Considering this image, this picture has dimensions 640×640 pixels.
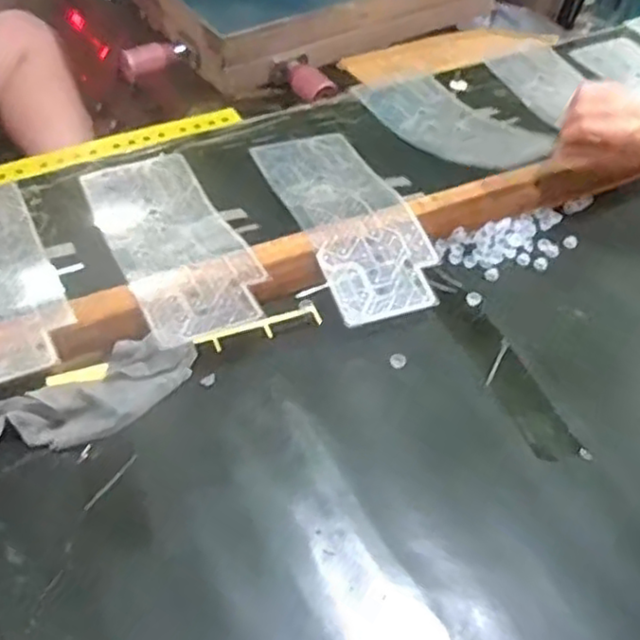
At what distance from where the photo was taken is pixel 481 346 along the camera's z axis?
0.65 m

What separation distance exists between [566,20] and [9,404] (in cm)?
114.4

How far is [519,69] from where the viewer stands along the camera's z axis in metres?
0.95

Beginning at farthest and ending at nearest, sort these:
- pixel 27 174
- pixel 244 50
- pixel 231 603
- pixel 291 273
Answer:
pixel 244 50, pixel 27 174, pixel 291 273, pixel 231 603

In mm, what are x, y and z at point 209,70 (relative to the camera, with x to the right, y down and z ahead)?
(-148, -335, 940)

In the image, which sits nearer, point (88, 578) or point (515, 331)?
point (88, 578)

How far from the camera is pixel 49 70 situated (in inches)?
45.87

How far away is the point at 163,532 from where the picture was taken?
52.3cm

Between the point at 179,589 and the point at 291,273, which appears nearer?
the point at 179,589

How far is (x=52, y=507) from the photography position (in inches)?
20.67

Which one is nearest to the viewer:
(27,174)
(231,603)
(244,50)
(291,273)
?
(231,603)

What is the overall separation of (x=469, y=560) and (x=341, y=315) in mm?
233

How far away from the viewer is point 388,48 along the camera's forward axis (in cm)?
103.3

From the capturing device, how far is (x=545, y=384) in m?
0.62

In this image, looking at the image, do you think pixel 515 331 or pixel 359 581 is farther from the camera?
pixel 515 331

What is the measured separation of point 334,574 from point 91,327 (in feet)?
0.92

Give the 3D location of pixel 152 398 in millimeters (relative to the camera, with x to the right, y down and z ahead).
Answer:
(-139, 65, 580)

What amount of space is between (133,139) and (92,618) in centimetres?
55.0

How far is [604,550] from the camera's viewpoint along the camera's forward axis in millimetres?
536

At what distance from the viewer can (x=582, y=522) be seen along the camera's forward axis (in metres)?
0.55

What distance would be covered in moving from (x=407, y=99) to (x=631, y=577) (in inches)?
24.07

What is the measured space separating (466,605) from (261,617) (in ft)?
0.49

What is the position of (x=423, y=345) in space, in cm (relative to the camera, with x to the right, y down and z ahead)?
(9.5, 2.3, 63.8)
